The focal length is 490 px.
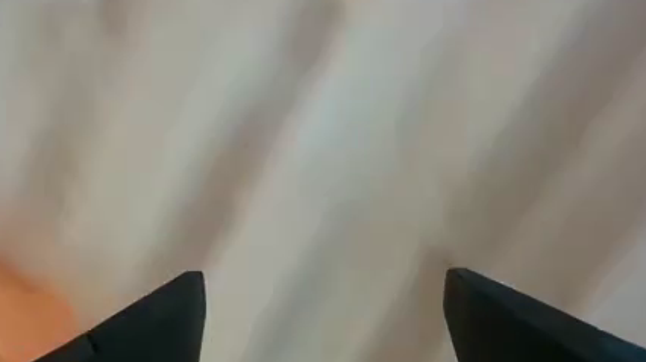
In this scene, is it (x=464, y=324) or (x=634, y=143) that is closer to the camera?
(x=464, y=324)

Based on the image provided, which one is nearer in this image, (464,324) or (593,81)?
(464,324)

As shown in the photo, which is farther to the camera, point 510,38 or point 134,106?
point 134,106

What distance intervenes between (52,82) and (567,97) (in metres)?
0.27

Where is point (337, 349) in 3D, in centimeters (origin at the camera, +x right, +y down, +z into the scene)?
(0.8, 9.4, 27.2)

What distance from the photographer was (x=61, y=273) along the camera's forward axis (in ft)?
0.93

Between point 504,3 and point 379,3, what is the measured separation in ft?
0.19

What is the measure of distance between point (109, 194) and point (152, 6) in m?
0.11

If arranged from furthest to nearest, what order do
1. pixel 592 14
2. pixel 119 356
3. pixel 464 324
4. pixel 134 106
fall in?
pixel 134 106 → pixel 592 14 → pixel 464 324 → pixel 119 356

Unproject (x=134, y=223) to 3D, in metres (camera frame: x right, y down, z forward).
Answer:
(-0.110, 0.025, 0.276)

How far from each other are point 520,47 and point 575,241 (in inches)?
3.89

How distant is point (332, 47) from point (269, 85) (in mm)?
38

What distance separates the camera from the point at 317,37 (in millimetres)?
255

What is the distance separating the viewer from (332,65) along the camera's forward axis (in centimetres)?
25.6

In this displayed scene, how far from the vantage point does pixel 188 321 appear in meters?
0.09

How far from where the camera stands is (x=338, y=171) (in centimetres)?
26.1

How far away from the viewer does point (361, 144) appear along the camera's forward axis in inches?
10.18

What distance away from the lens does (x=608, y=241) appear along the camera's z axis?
252mm

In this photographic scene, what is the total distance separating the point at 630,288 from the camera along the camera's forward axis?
25.3 centimetres

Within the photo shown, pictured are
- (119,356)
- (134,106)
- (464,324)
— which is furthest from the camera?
(134,106)

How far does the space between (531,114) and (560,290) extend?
0.09 meters

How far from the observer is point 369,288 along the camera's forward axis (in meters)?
0.27

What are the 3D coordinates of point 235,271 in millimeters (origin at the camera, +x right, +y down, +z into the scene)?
(-50, 52, 273)
